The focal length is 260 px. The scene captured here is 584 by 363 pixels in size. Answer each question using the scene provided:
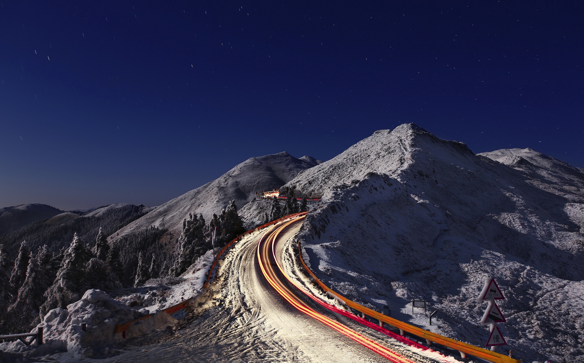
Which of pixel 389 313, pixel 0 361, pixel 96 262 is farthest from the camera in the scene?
pixel 96 262

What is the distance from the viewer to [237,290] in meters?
20.3

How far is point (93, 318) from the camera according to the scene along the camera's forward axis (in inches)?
492

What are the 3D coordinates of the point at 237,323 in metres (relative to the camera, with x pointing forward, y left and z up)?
(14.77, 3.05, -8.03)

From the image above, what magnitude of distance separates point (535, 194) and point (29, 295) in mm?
108002

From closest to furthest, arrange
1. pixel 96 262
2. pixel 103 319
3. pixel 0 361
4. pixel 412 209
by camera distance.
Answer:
pixel 0 361 → pixel 103 319 → pixel 96 262 → pixel 412 209

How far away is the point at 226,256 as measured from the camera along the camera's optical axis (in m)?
30.8

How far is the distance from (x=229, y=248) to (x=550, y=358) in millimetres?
31558

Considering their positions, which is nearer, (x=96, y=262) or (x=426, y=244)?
(x=96, y=262)

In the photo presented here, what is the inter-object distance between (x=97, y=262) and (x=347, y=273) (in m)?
28.2

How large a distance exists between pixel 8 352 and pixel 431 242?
137 ft

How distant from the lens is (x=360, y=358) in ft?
34.8

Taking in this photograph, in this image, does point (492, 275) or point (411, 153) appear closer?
point (492, 275)

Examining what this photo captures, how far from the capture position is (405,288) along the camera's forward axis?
24625 mm

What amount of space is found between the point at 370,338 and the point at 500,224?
51291mm

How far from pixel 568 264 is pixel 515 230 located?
8.18 meters

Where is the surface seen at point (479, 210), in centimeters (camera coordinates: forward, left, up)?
(5356, -3838, -595)

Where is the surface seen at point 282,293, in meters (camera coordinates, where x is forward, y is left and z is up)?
(19.05, 0.67, -8.18)

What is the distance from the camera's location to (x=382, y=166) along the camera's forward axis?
2904 inches

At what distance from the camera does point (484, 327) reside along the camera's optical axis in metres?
21.0

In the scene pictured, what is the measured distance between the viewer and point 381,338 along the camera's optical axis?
39.8ft

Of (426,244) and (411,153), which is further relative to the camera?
(411,153)

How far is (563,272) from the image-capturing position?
38.9 metres
